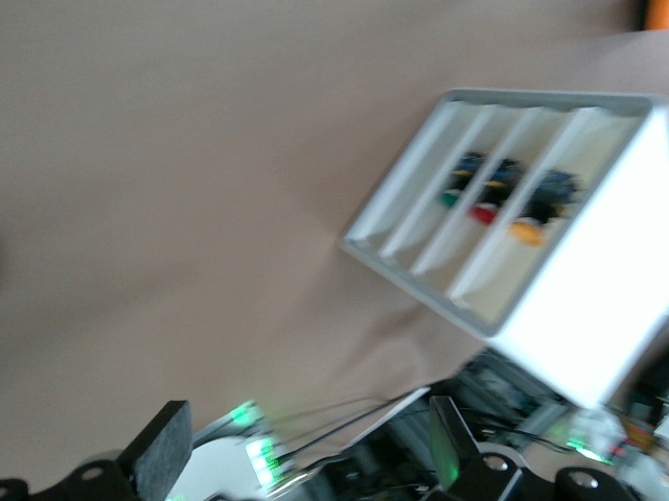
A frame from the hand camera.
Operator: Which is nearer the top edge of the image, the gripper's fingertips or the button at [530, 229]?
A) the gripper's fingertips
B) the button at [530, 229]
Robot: B)
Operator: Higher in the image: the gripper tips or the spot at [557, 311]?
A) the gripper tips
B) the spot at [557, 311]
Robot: B)
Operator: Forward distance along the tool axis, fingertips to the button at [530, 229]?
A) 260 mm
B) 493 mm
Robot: A)
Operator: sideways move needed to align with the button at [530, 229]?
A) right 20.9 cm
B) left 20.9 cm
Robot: A)
